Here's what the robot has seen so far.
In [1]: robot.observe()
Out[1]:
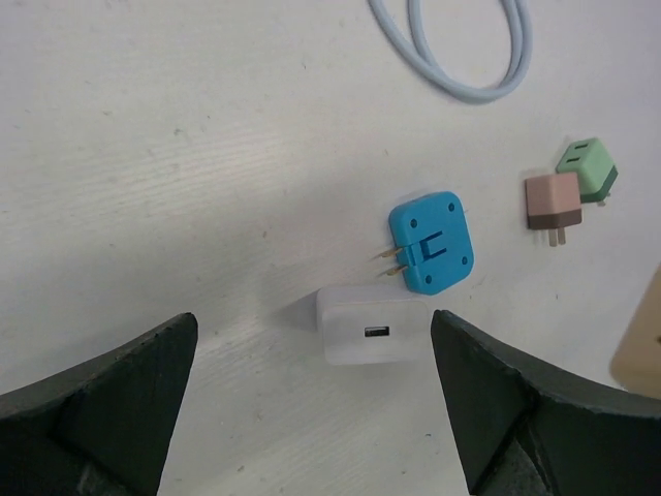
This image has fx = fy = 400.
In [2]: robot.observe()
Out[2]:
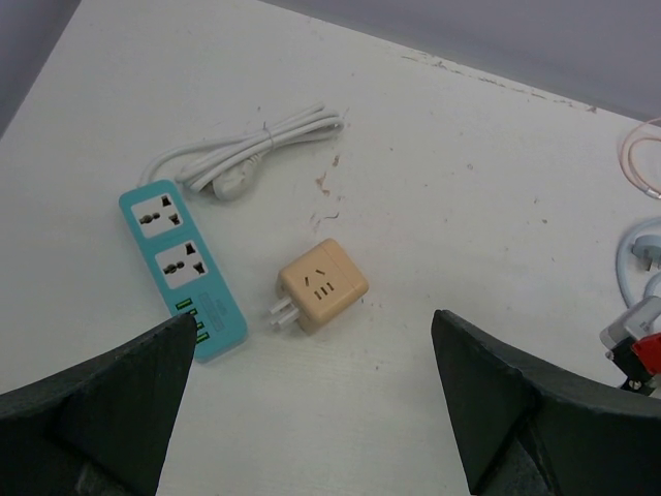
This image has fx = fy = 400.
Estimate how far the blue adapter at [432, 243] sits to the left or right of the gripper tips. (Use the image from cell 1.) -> 2.9 inches to the right
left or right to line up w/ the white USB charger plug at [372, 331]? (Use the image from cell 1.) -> Right
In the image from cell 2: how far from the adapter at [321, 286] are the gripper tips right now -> 6.9 inches
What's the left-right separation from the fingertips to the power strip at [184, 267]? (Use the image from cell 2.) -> 4.6 inches to the left
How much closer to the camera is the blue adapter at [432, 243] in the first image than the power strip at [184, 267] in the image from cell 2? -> 2.3 inches
